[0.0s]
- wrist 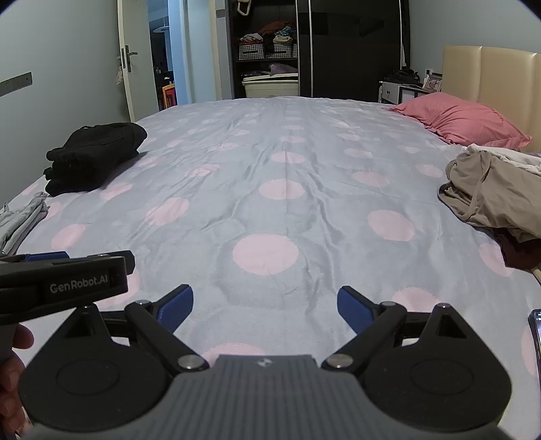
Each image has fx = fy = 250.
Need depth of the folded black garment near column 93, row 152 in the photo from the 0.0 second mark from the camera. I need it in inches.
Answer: Roughly 16.4 in.
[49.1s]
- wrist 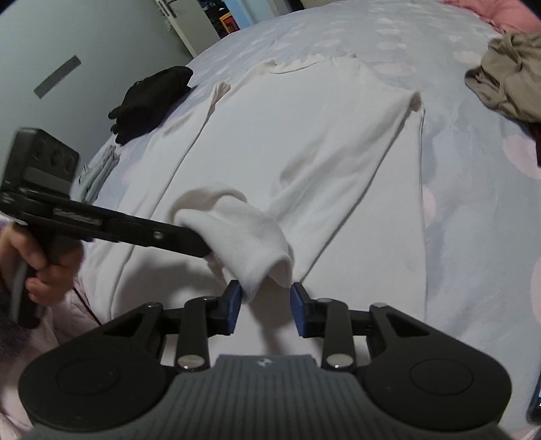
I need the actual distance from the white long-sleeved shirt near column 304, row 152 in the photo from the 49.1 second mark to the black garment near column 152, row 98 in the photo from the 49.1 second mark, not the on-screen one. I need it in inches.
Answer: Roughly 18.6 in.
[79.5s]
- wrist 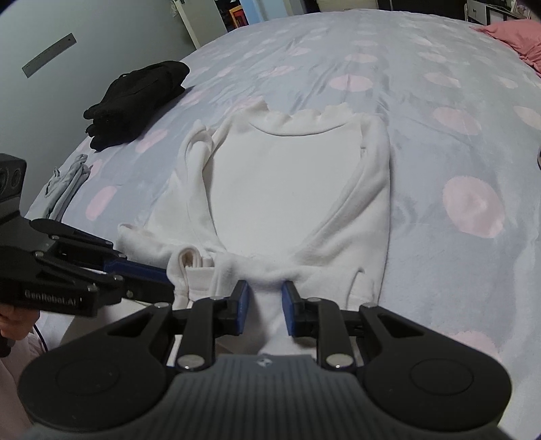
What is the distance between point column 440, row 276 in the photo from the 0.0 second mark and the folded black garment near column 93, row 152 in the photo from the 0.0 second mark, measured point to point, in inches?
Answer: Roughly 24.3 in.
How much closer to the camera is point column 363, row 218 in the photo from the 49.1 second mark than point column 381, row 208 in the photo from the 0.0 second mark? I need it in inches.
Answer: 5.7 in.
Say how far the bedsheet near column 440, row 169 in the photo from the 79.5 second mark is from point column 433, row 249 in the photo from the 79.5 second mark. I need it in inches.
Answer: Roughly 3.7 in.
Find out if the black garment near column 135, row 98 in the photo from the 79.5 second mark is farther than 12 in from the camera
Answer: Yes.
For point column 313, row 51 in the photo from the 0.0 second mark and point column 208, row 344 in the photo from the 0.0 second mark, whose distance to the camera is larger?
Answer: Point column 313, row 51 in the photo from the 0.0 second mark.
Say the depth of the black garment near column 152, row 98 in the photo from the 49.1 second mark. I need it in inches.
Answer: Roughly 20.9 in.
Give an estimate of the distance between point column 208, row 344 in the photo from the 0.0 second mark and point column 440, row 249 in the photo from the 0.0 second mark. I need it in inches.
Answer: Roughly 11.5 in.
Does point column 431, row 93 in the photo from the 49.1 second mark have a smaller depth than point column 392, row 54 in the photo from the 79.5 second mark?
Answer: Yes.
